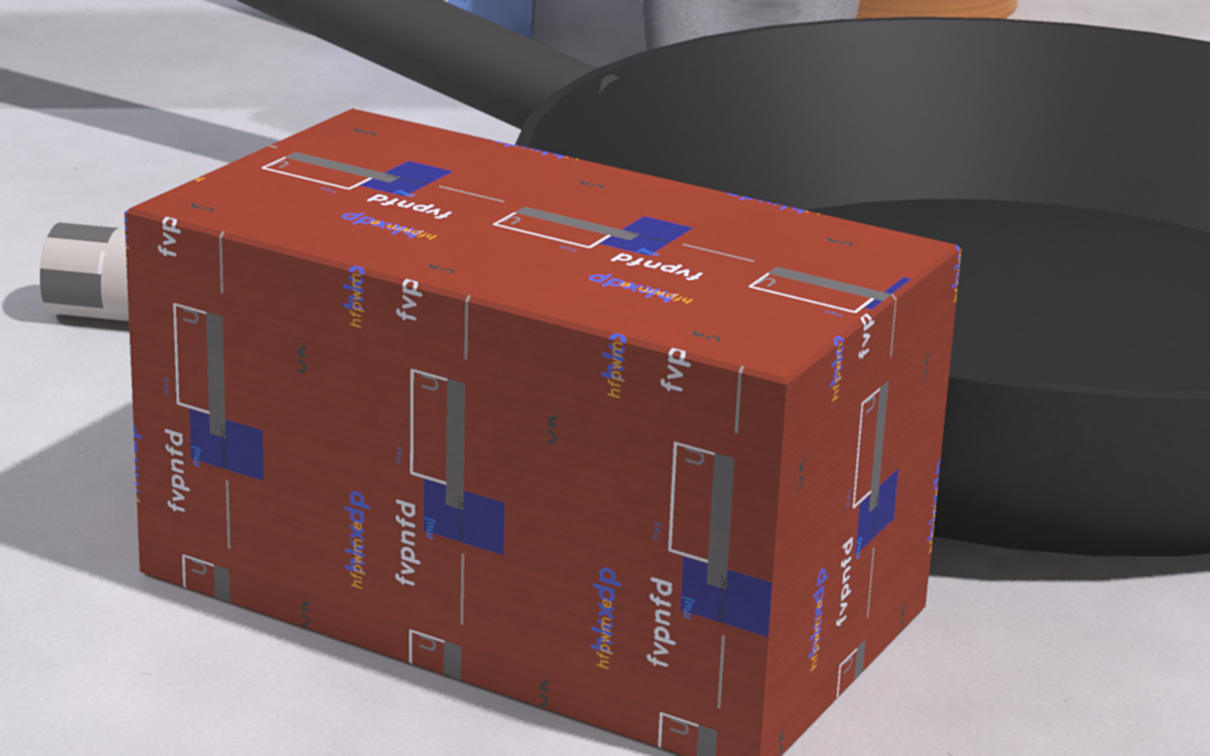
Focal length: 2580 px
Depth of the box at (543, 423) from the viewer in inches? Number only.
16.6

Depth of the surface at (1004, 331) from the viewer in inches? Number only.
23.3

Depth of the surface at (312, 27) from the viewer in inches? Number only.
25.9

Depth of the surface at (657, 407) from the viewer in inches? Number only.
16.1

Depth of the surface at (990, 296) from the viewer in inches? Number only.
24.1

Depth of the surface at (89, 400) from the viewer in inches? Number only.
21.7

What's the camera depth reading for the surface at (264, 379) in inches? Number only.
17.7

